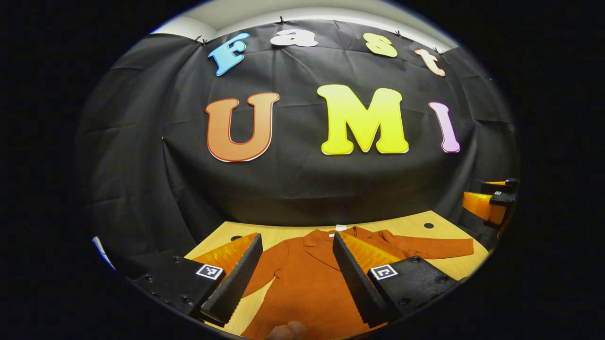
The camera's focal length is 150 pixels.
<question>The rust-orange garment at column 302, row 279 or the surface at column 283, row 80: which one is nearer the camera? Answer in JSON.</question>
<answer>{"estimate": "rust-orange garment at column 302, row 279"}</answer>
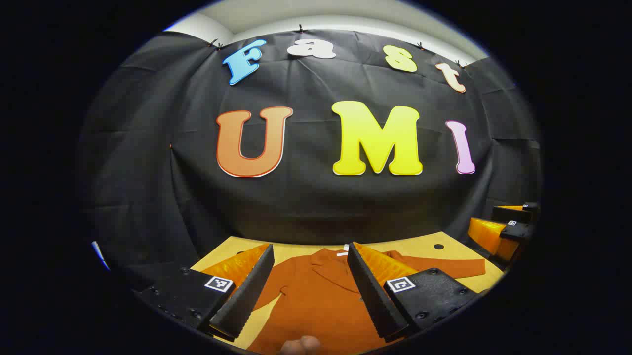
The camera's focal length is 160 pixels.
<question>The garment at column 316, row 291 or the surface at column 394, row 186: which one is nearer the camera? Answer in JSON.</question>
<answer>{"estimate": "garment at column 316, row 291"}</answer>
